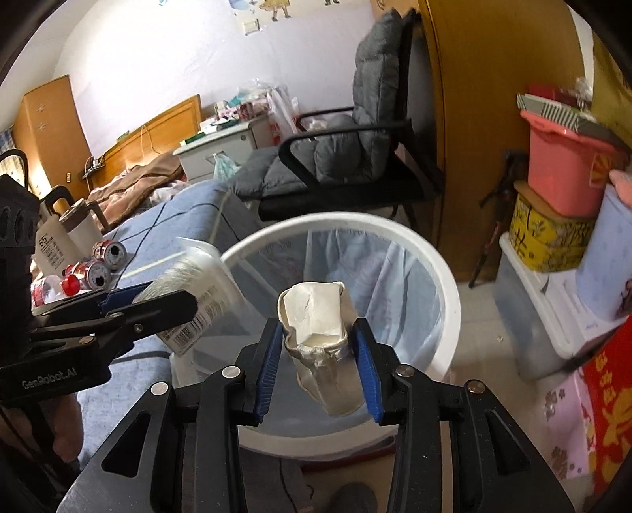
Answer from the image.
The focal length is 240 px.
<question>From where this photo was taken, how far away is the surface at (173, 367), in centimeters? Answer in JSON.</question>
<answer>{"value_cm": 16.3}</answer>
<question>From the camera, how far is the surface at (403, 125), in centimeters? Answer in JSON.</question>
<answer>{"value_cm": 42.4}</answer>
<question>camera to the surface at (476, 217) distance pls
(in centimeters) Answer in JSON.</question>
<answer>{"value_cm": 58.0}</answer>
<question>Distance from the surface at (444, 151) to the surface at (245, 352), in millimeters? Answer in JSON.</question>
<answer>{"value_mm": 611}</answer>
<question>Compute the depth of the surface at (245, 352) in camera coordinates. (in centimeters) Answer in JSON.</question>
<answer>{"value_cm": 9.0}</answer>
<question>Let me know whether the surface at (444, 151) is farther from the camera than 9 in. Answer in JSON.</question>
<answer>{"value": true}</answer>
